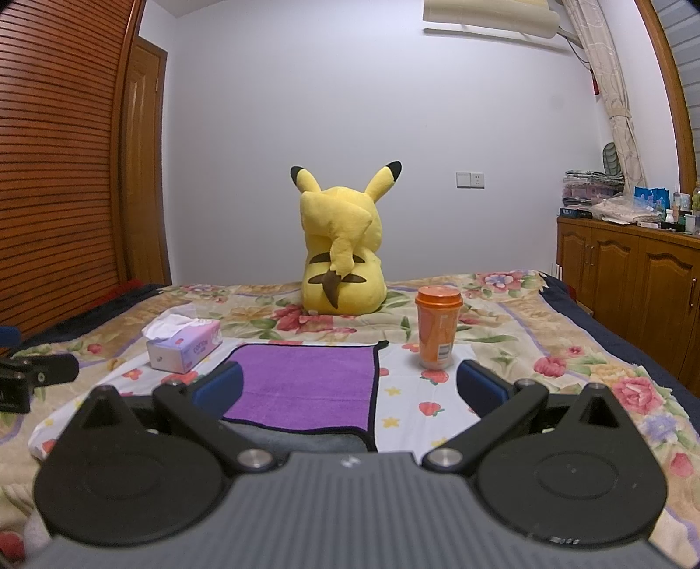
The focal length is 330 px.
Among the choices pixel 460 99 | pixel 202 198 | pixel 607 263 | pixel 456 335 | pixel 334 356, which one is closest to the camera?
pixel 334 356

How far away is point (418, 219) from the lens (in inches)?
71.05

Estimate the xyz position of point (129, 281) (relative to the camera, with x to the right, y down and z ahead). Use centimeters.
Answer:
(-80.1, -2.4, 96.1)

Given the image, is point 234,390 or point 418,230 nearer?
point 234,390

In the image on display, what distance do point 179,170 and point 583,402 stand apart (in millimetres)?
2290

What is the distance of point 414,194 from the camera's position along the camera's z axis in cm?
177.3

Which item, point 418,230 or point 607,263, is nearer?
point 607,263

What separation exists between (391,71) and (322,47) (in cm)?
45.6

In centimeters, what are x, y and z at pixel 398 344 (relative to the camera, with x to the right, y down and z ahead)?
(9.3, 11.6, 65.0)

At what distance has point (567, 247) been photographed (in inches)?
63.48

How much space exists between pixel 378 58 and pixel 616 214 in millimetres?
1558

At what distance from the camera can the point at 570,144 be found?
155.2cm

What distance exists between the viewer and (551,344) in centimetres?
62.1

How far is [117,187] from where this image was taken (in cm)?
88.7

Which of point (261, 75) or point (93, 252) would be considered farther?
point (261, 75)

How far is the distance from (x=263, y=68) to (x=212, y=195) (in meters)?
0.88

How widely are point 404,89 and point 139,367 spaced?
6.071ft

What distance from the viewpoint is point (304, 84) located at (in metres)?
1.65

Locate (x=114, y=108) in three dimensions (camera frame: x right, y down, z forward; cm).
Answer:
(-85.7, -64.6, 79.1)

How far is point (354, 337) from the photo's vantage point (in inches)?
29.20

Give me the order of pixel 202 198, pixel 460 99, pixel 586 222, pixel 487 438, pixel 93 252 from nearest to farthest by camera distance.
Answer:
pixel 487 438, pixel 93 252, pixel 586 222, pixel 460 99, pixel 202 198

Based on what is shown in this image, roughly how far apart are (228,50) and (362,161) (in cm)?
122.7

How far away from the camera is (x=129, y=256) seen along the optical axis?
97.6 cm
